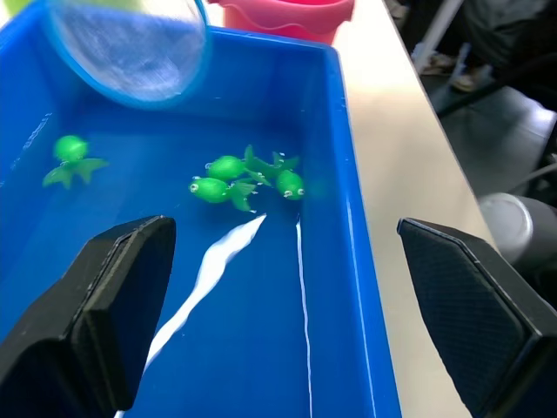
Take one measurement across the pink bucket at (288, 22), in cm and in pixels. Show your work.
Actual size ≈ 8.9 cm
Endpoints: (223, 22), (342, 22)
Size in pixels = 342 - 223 = 119 px
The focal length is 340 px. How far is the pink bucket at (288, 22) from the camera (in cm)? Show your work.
Depth = focal length * actual size / size in pixels = 340 * 8.9 / 119 = 25.4 cm
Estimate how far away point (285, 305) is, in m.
0.175
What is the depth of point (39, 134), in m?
0.192
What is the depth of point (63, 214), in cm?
18.4
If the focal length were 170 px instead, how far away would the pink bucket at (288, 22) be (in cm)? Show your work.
Depth = focal length * actual size / size in pixels = 170 * 8.9 / 119 = 12.7 cm
